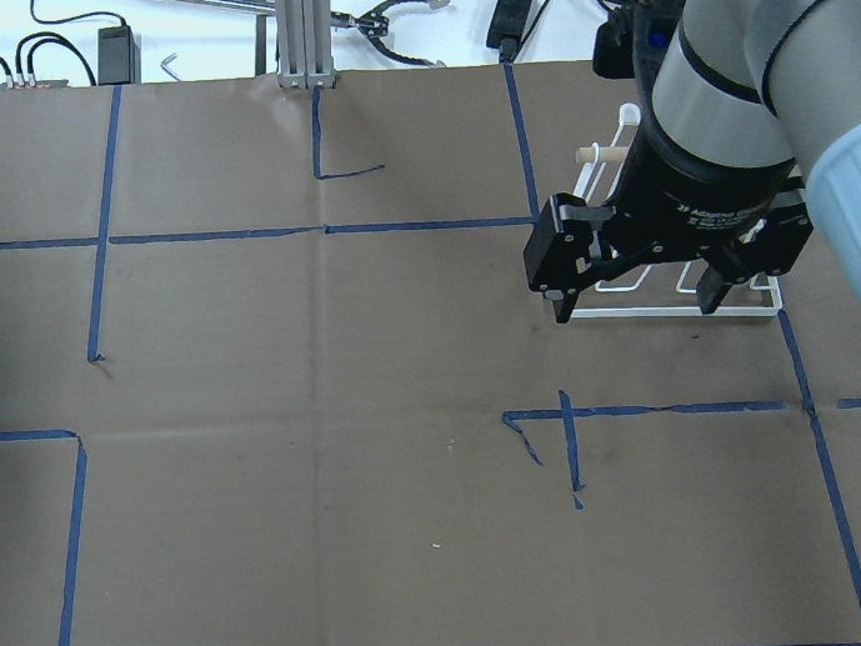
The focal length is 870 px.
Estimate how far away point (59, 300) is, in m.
0.96
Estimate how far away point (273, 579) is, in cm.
82.1
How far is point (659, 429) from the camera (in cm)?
86.3
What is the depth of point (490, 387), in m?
0.89
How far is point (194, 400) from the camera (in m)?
0.90
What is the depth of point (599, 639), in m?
0.78
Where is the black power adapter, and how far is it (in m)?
(118, 48), 1.217 m
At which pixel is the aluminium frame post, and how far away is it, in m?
(305, 60), 1.032 m
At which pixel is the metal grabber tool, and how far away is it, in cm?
(374, 23), 120.6 cm
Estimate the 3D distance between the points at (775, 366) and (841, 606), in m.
0.24
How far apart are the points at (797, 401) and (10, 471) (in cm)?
79.1
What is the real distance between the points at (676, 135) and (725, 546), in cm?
52.5
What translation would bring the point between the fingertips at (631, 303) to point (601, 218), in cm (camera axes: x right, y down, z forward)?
-5.0, -3.3, -9.0
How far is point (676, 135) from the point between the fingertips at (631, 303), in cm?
18.2
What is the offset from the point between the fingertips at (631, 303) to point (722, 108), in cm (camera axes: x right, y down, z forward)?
-3.6, -5.2, -19.8
